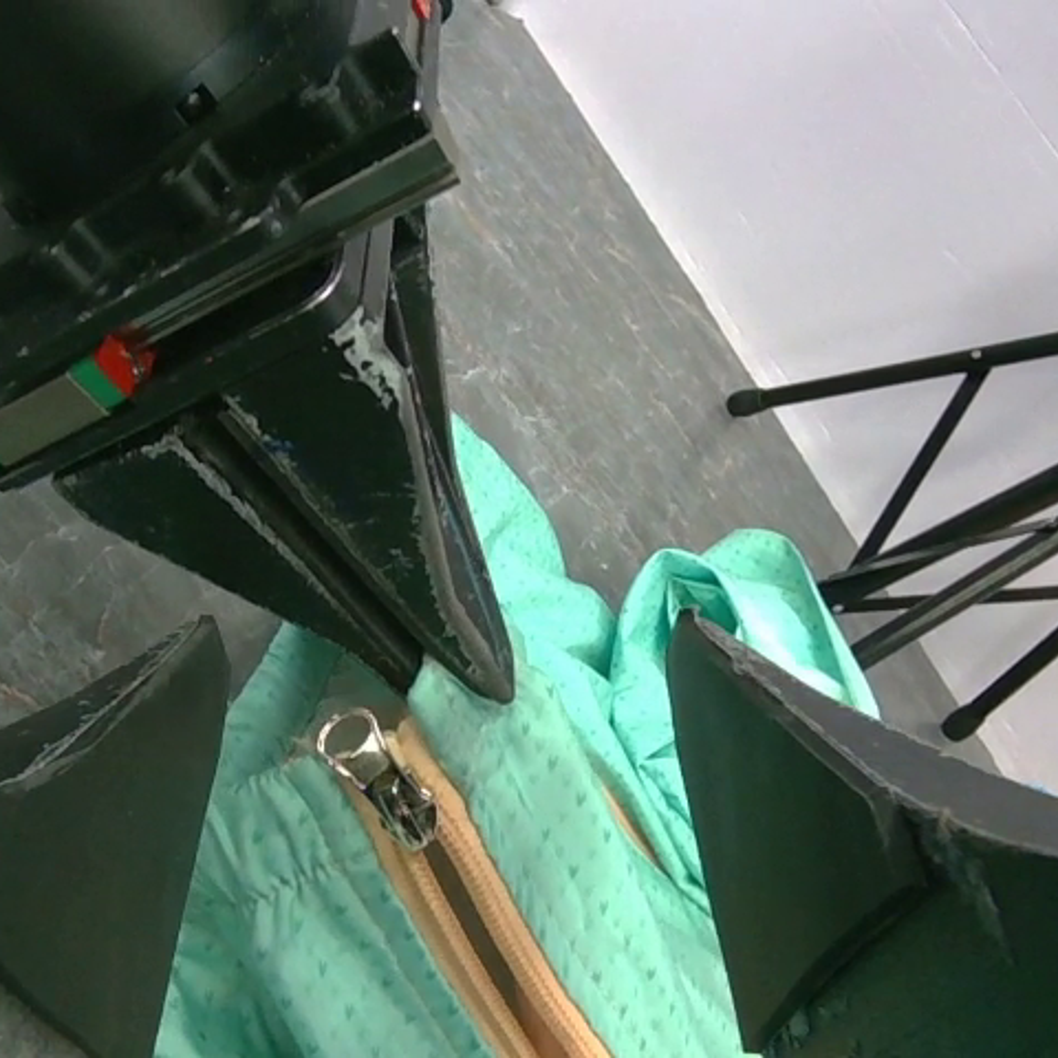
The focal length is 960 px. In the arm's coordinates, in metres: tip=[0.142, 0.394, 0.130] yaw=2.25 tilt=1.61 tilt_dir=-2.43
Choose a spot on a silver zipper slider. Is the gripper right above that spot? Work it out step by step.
Silver zipper slider: pixel (353, 748)
Where the gripper would land: (428, 651)
Error right in the picture ≈ 0.005 m (measured in the arm's xy plane; from this camera angle, the point appears left of the landing spot)
Error up in the picture ≈ -0.004 m
Picture right, in the arm's axes = (cos(yaw), sin(yaw)) = (cos(2.25), sin(2.25)) = (-0.628, 0.778)
Picture up, in the arm's axes = (-sin(yaw), cos(yaw)) = (-0.778, -0.628)
Move = error right × picture right + error up × picture up = 0.005 × (-0.628, 0.778) + (-0.004) × (-0.778, -0.628) = (0.000, 0.006) m
New position = tip + move = (0.142, 0.394) + (0.000, 0.006) = (0.142, 0.400) m
Length of the move = √(0.000² + 0.006²) = 0.006 m
Lined up (within 0.02 m)? 0.006 < 0.02, so yes
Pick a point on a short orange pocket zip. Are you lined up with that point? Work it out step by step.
Short orange pocket zip: pixel (430, 849)
Where the gripper would land: (428, 651)
Error right in the picture ≈ 0.020 m
Error up in the picture ≈ -0.020 m
Picture right, in the arm's axes = (cos(yaw), sin(yaw)) = (cos(2.25), sin(2.25)) = (-0.628, 0.778)
Picture up, in the arm's axes = (-sin(yaw), cos(yaw)) = (-0.778, -0.628)
Move = error right × picture right + error up × picture up = 0.020 × (-0.628, 0.778) + (-0.020) × (-0.778, -0.628) = (0.003, 0.028) m
New position = tip + move = (0.142, 0.394) + (0.003, 0.028) = (0.145, 0.422) m
Length of the move = √(0.003² + 0.028²) = 0.028 m
Lined up (within 0.02 m)? 0.028 ≥ 0.02, so no
